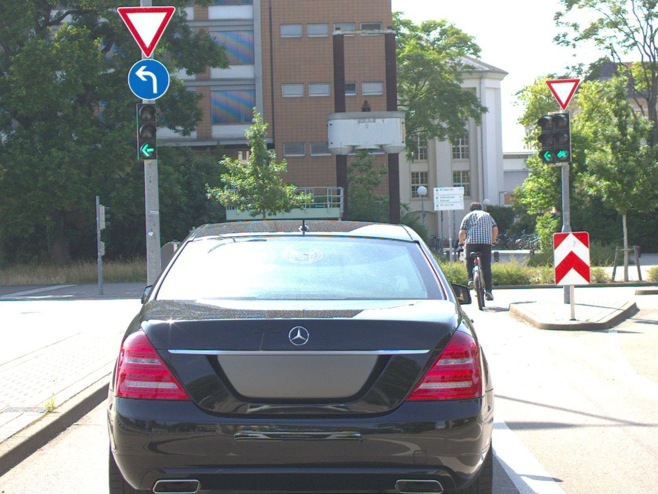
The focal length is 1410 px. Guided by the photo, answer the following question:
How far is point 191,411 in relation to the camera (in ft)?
19.8

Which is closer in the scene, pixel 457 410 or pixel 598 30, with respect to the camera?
pixel 457 410

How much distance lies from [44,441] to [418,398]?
4.09m

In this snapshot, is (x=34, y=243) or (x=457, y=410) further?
(x=34, y=243)

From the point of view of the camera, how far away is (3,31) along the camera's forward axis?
7105 cm

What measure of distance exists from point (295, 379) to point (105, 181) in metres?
54.4

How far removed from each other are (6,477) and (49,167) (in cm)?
5064

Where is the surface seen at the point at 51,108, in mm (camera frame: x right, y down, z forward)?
(-11304, -5591, 57440)

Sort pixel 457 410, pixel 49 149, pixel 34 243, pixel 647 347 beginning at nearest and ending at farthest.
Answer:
pixel 457 410
pixel 647 347
pixel 49 149
pixel 34 243

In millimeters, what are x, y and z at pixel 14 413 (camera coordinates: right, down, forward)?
(-2334, 1227, 10486)

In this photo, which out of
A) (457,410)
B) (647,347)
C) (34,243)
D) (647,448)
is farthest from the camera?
(34,243)

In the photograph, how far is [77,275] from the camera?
190ft

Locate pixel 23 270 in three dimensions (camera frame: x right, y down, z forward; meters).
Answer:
(-13.20, 1.02, 60.98)

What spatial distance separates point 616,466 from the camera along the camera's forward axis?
899cm

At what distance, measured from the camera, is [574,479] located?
8.45 meters

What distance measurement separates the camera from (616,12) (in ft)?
247

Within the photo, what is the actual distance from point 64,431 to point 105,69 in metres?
50.5

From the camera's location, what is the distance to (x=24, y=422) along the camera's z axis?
32.7ft

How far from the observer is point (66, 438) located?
9924mm

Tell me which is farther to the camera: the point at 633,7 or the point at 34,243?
the point at 633,7

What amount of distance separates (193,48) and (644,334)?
4933 centimetres

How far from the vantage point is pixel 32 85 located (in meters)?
58.1

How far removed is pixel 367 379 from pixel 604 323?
1435cm
